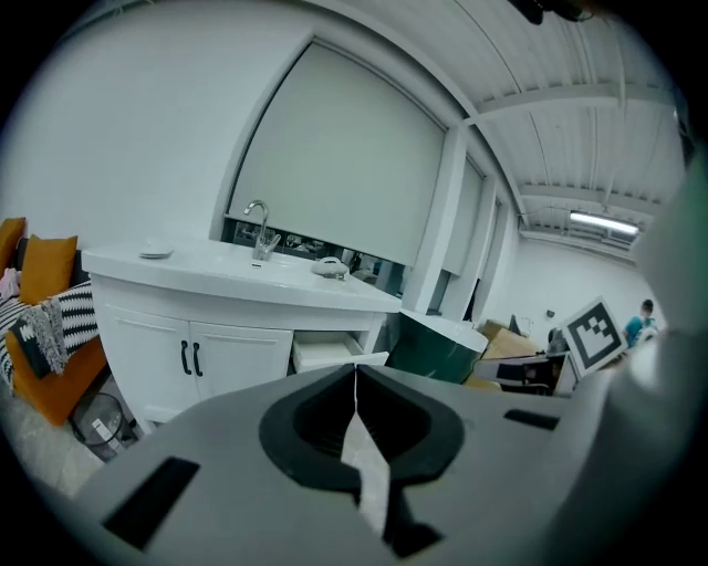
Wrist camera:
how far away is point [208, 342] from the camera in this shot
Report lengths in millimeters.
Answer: 368 mm.
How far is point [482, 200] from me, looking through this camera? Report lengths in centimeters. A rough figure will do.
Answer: 192 cm.
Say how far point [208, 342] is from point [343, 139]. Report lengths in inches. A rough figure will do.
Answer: 54 in.
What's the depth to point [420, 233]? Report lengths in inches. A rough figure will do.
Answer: 60 in.
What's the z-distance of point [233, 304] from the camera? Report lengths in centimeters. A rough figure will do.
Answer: 38 cm.
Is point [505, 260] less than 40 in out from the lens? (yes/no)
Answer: No.
